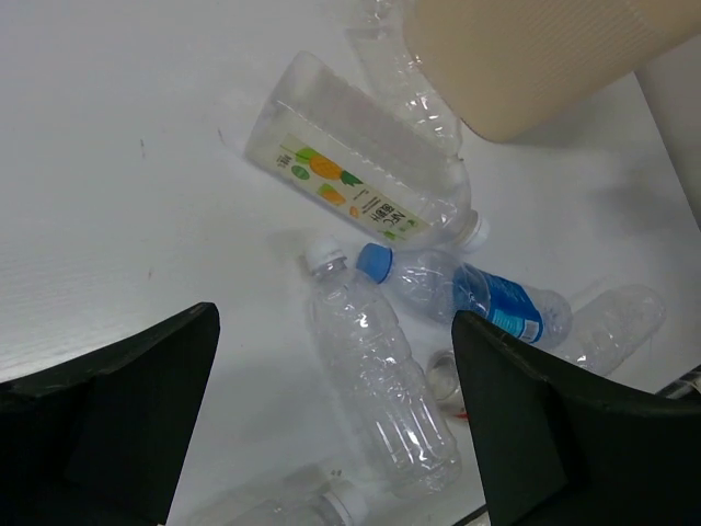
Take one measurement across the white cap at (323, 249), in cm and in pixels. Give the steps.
Real size ≈ 2.7 cm
Endpoints: (306, 258), (337, 244)
Size in the image = √((337 − 306)² + (258 − 244)²) = 34 px
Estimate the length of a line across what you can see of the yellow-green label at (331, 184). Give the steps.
Real size ≈ 13.3 cm
Endpoints: (279, 151), (411, 235)
Size in the image = √((411 − 279)² + (235 − 151)²) = 156 px
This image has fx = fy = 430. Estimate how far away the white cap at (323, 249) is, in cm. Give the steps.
Depth = focal length × real size / size in the image = 430 × 2.7 / 34 = 34.1 cm
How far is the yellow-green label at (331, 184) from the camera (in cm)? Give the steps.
Depth = focal length × real size / size in the image = 430 × 13.3 / 156 = 36.7 cm
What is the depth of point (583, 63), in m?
0.384
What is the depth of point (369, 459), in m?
0.356
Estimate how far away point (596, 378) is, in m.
0.084
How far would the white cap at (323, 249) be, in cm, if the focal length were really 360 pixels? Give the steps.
Depth = focal length × real size / size in the image = 360 × 2.7 / 34 = 28.6 cm
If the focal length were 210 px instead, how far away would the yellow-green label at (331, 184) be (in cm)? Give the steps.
Depth = focal length × real size / size in the image = 210 × 13.3 / 156 = 17.9 cm
